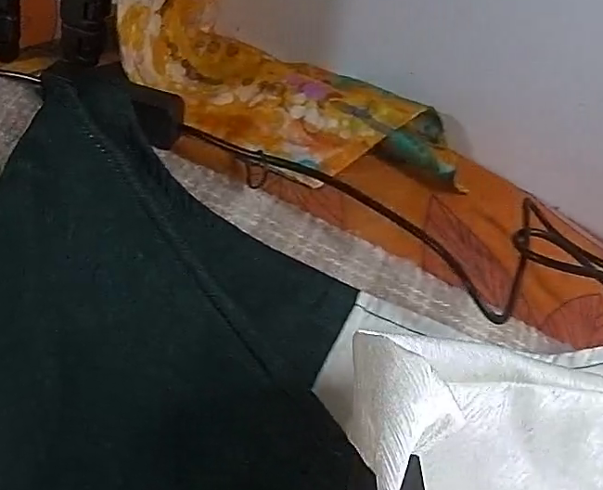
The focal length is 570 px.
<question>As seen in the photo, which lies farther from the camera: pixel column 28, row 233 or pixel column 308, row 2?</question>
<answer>pixel column 308, row 2</answer>
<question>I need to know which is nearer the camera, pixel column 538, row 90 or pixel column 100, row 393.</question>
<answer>pixel column 100, row 393</answer>
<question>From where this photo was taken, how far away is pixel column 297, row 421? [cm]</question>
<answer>about 16.8 cm</answer>
